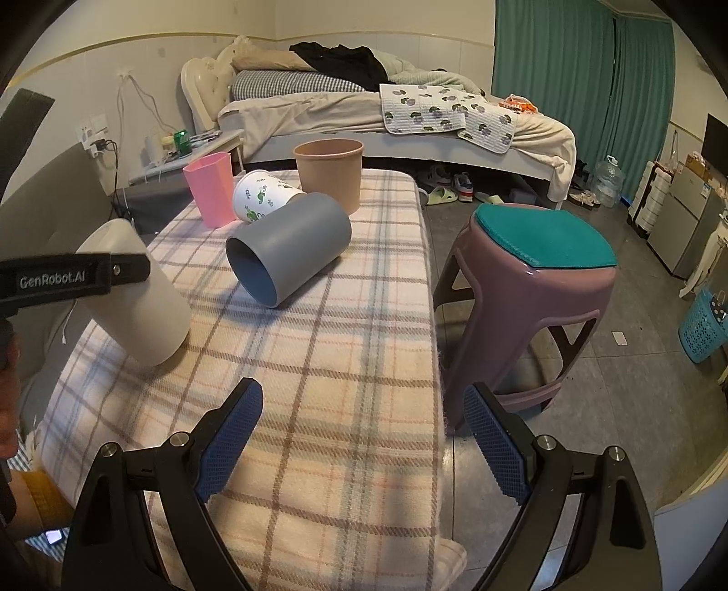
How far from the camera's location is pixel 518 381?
2.383 ft

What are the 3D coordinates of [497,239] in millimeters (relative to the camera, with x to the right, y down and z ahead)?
(209, -102, 392)

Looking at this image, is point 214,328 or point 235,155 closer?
point 214,328

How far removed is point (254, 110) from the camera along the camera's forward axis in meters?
1.118

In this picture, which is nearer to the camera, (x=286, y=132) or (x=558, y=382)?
(x=558, y=382)

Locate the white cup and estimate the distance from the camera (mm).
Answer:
(137, 300), 141 mm

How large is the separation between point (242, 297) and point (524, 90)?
3252mm

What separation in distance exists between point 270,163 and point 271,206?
1.396m

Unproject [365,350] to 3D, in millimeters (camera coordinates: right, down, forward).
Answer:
(1, 34, 207)

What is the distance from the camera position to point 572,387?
2.246 ft

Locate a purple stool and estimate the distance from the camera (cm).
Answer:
(537, 291), 35.5 cm

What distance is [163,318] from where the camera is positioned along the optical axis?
164mm

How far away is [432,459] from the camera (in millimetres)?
149

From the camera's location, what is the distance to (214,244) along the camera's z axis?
0.315 meters

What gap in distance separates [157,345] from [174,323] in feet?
0.073

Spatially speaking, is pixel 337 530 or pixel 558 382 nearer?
pixel 337 530

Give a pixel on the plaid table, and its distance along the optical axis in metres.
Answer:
(319, 387), 0.187 metres

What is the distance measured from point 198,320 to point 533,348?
36.36 inches

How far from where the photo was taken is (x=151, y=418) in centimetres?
16.0

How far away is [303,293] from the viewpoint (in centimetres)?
25.0
